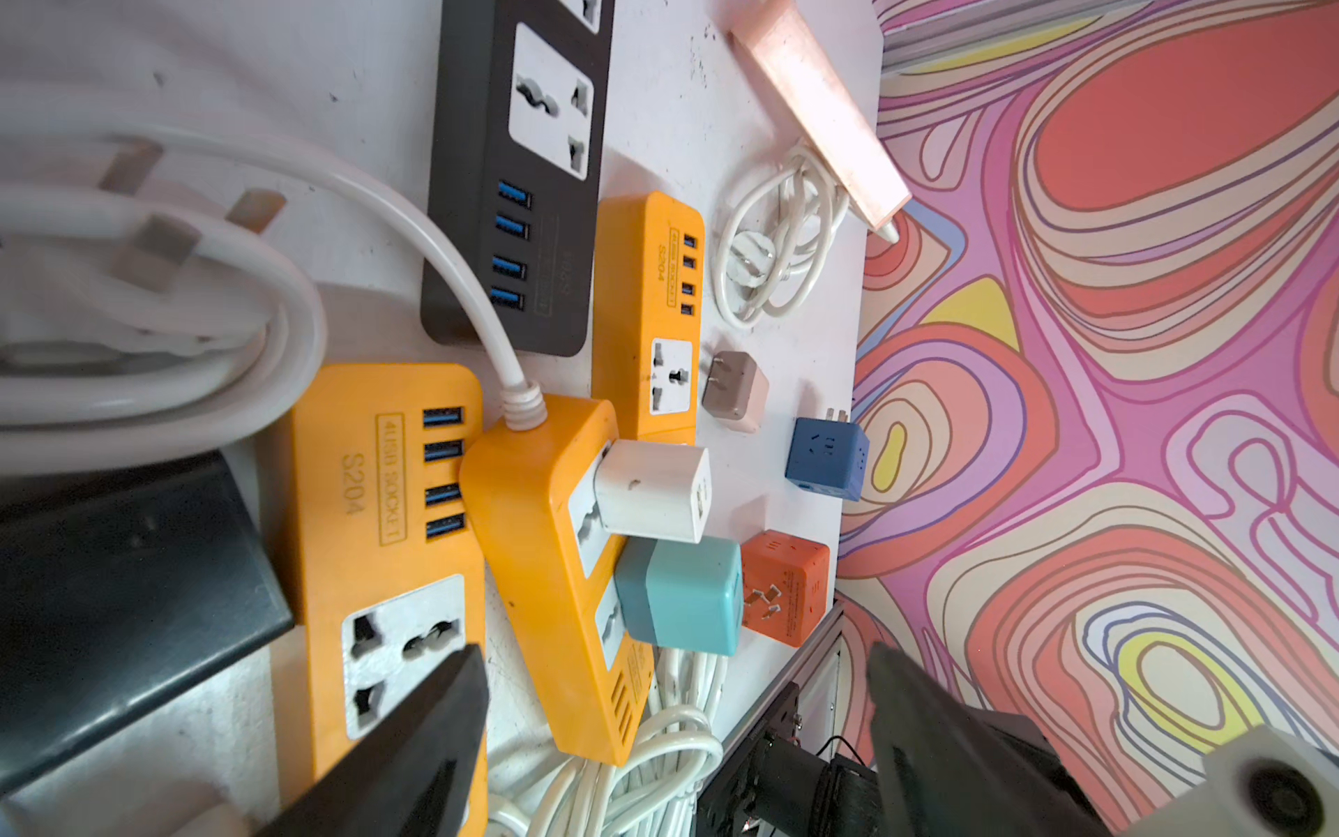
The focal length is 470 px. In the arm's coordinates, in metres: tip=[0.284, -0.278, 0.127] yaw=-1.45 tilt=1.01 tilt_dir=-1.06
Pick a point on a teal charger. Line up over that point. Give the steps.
Teal charger: at (681, 582)
Going straight down, the gripper lands at: (442, 566)
Error right in the picture ≈ 0.070 m
Error up in the picture ≈ -0.023 m
Picture right, in the arm's axes = (cos(yaw), sin(yaw)) = (cos(-1.45), sin(-1.45)) = (0.121, -0.993)
Picture up, in the arm's axes = (-sin(yaw), cos(yaw)) = (0.993, 0.121)
Move = error right × picture right + error up × picture up = 0.070 × (0.121, -0.993) + (-0.023) × (0.993, 0.121) = (-0.014, -0.072) m
Target = tip + move = (0.284, -0.278) + (-0.014, -0.072) = (0.270, -0.350) m
Distance to move = √((-0.014)² + (-0.072)²) = 0.073 m
Lined up to begin with (within 0.02 m)? 0.073 ≥ 0.02, so no
